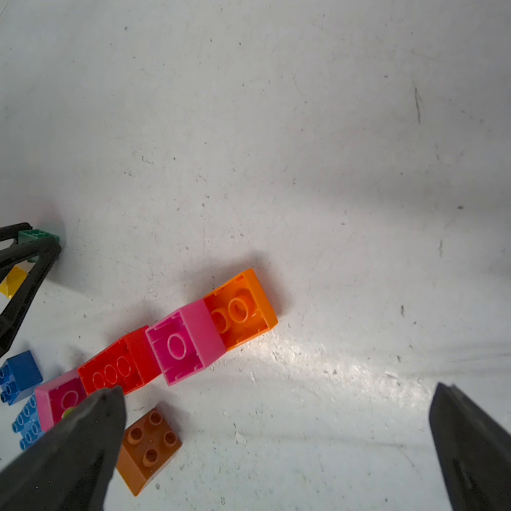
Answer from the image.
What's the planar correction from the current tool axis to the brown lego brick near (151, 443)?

left: 8.3 cm / down: 12.8 cm

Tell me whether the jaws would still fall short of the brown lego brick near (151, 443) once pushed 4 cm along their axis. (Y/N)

Y

